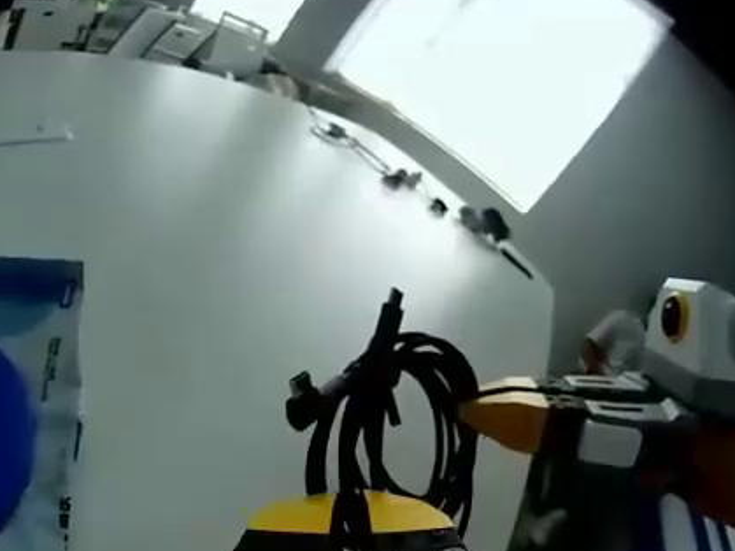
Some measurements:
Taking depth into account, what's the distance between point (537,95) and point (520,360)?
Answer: 1.922 m
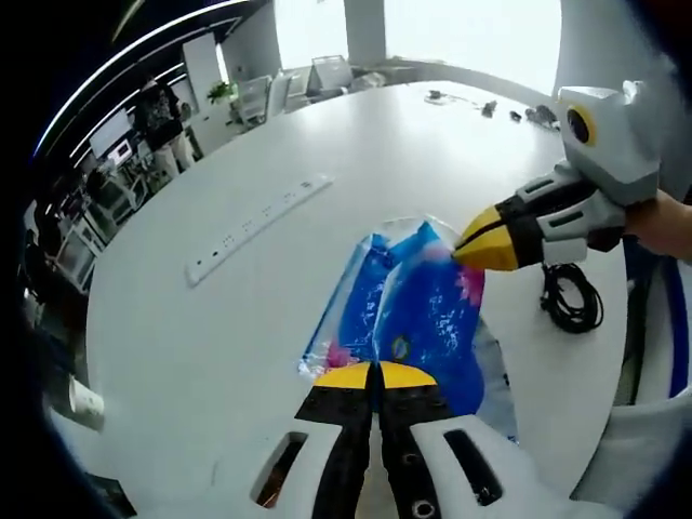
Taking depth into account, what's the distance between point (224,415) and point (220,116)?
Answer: 3.011 m
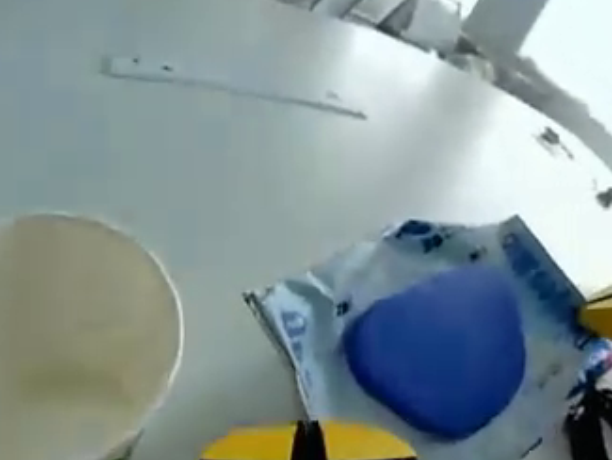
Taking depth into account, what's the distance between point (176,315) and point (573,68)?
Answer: 2.687 m
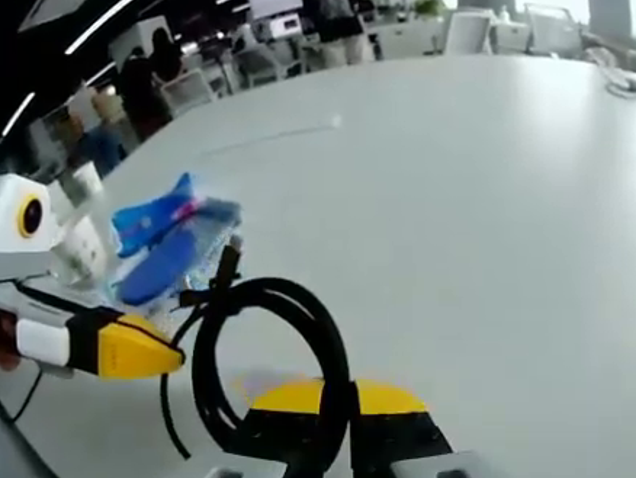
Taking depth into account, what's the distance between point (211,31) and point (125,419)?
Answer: 3.754 m
